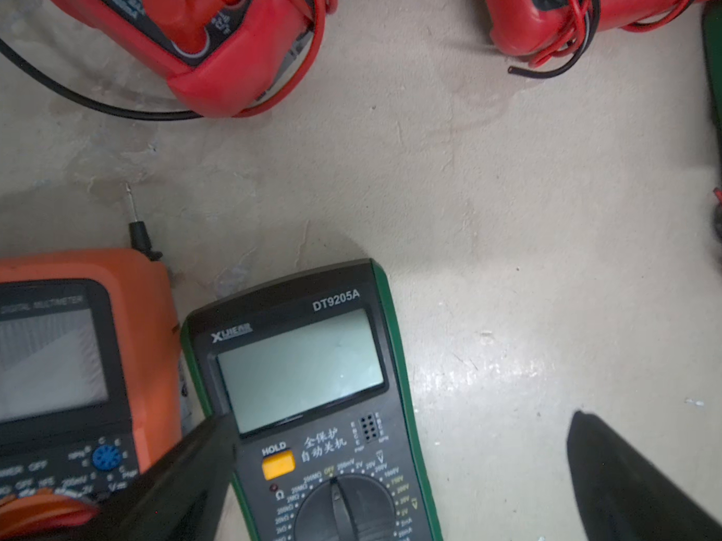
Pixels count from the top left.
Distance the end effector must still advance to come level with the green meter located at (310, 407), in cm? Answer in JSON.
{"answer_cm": 3.8}
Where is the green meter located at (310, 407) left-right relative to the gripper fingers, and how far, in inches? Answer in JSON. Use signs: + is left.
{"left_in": 1.5}
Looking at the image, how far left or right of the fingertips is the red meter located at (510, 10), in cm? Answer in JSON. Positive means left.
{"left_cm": -4.4}
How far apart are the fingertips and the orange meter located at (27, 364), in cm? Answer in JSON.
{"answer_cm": 12.2}
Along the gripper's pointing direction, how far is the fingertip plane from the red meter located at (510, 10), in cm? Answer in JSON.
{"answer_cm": 10.7}
